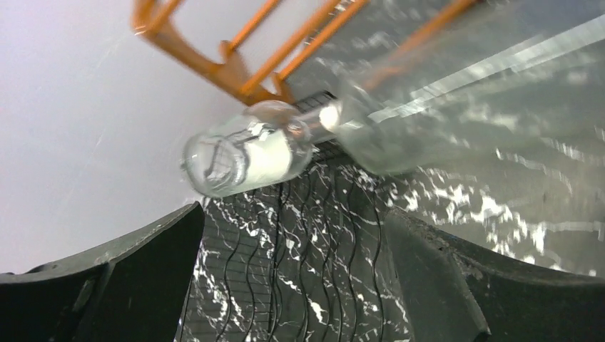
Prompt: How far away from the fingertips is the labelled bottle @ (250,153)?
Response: 21 centimeters

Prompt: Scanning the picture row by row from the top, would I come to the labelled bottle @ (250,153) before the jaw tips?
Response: yes

